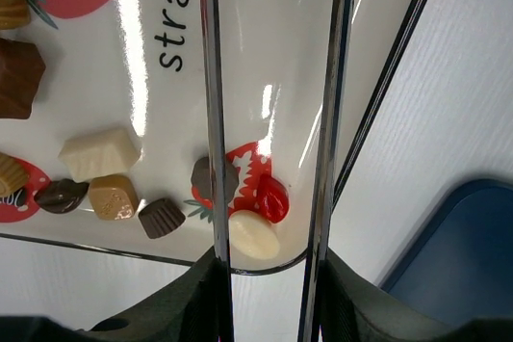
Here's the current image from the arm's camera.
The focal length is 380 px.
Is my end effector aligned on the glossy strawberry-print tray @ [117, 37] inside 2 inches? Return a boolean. False
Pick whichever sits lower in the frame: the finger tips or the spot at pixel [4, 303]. The spot at pixel [4, 303]
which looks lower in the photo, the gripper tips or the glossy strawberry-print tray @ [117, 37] The gripper tips
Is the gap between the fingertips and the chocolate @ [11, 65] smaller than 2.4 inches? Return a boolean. False
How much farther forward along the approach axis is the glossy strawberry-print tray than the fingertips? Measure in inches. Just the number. 4
